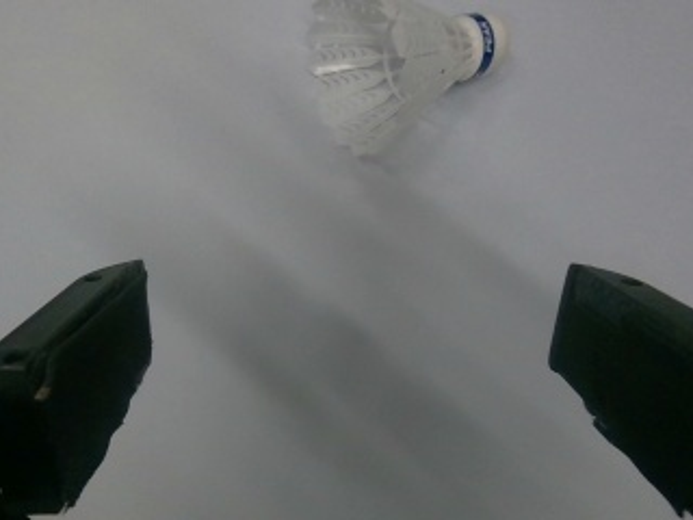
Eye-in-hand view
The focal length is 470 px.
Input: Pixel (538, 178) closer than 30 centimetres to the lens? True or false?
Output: True.
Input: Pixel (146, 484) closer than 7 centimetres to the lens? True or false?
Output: False.
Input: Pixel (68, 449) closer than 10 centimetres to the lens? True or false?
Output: True.
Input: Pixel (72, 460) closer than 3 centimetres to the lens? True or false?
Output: False.
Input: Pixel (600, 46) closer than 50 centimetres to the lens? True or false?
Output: True.
